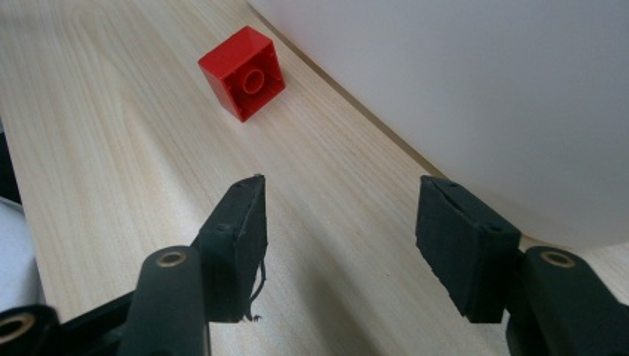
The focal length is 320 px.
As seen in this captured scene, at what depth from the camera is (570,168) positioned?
83 mm

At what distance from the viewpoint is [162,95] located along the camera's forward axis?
0.610ft

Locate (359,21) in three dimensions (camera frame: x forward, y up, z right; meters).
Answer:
(0.116, 0.057, 0.017)

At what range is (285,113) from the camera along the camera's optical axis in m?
0.168

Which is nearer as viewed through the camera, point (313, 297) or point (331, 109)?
point (313, 297)

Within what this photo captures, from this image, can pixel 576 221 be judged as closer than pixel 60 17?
Yes

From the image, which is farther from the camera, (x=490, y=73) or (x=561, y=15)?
(x=490, y=73)

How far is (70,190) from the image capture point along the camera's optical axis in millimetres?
162

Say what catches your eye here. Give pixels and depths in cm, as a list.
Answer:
- red brick (245, 71): 15.5 cm

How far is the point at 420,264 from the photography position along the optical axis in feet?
0.409

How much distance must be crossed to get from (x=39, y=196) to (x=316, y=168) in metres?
0.142

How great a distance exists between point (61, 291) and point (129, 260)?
1.20 inches

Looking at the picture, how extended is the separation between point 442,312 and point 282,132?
105 millimetres

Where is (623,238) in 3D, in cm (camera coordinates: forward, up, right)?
(8.6, -1.6, 8.3)

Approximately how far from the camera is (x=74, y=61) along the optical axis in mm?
211

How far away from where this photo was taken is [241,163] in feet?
0.515

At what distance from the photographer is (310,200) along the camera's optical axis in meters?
0.143
